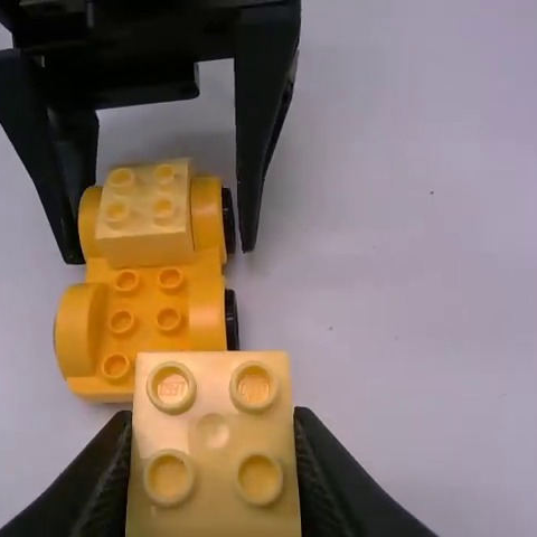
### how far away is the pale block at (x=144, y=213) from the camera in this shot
15.0 centimetres

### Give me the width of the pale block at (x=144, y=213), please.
3.1 centimetres

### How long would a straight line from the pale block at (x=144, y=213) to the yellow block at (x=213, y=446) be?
8.9 centimetres

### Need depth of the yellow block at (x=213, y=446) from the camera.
8.4 centimetres

